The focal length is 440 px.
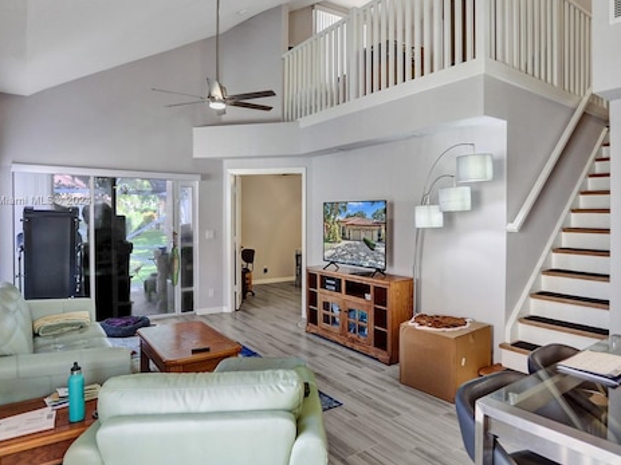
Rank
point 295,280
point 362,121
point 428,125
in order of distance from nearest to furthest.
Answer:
point 428,125 < point 362,121 < point 295,280

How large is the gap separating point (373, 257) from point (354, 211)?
0.62 metres

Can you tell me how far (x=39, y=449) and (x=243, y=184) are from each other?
728 cm

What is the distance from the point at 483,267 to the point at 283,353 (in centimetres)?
234

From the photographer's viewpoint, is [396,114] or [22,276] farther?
[22,276]

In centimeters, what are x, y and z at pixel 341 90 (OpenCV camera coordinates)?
(38, -172, 520)

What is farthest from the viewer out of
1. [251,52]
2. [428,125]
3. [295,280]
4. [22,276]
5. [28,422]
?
[295,280]

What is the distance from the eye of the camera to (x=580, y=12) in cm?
449

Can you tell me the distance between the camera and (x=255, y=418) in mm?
1703

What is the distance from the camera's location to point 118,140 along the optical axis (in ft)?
20.6

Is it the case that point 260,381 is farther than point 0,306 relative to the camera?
No

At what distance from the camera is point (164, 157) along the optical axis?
21.7ft

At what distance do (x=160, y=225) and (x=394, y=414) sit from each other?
15.0 ft

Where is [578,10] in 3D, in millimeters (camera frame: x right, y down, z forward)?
(2955, -2450, 4456)

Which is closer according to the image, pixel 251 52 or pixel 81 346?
pixel 81 346

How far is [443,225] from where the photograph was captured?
431 cm

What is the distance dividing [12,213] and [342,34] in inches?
180

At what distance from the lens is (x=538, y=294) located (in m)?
4.02

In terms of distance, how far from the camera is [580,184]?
177 inches

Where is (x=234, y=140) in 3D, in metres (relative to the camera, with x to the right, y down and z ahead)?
(-1.09, -1.36, 6.45)

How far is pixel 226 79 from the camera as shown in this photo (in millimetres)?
6979

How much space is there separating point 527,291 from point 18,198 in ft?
19.4

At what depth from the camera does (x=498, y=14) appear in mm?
3516
